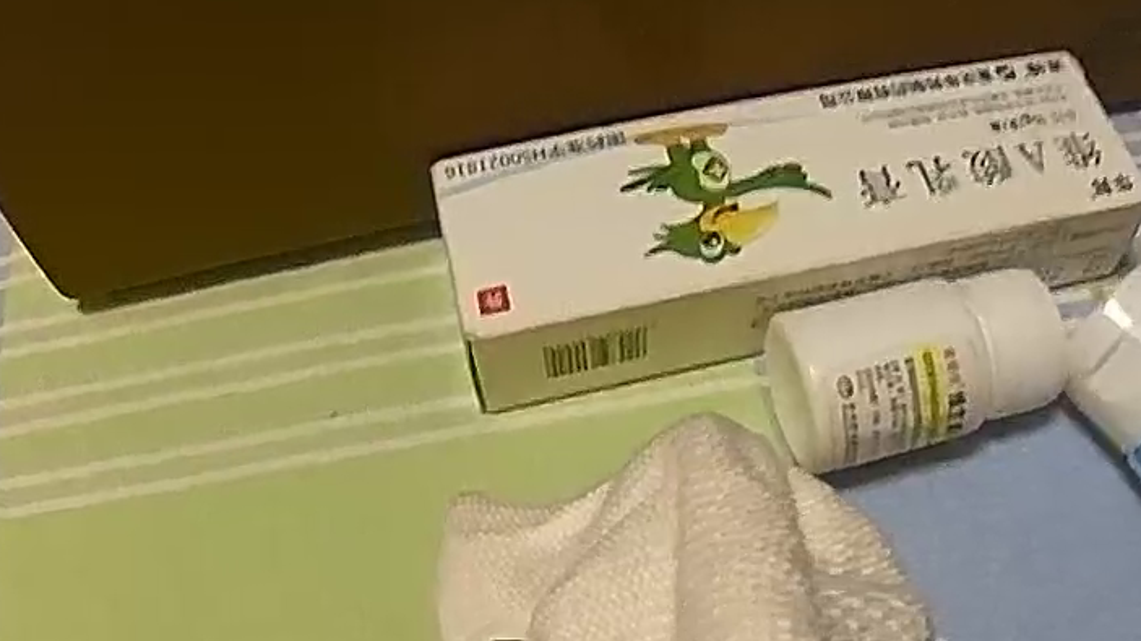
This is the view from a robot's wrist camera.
> Pulling the small white bottle near (906, 367) to centre it in the picture: is the leading edge its right or left side?
a) right b) left
b
> If someone blew on the small white bottle near (906, 367) from the side facing the middle of the photo, which way would it drift in the image, left or right?
a) left b) right
b
